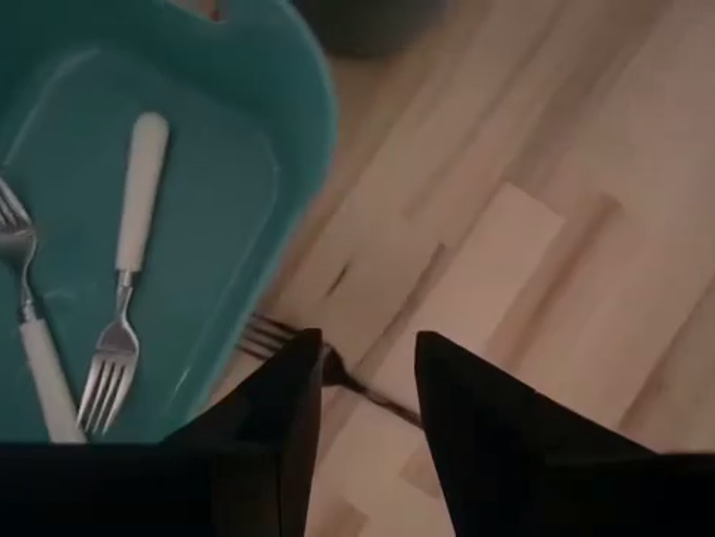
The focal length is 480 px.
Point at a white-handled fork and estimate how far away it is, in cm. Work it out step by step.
Position in the image: (116, 348)
Edges: (99, 432), (160, 116)
Span in the image = sqrt((160 - 99)^2 + (432 - 116)^2) = 322 px
Real span ≈ 17.3 cm
Depth = focal length * real span / span in the image = 480 * 17.3 / 322 = 25.8 cm
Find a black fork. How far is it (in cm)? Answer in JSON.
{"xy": [265, 336], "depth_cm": 26.7}
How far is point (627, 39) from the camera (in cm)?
27.4
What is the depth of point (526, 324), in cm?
27.6
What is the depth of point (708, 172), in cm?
27.7
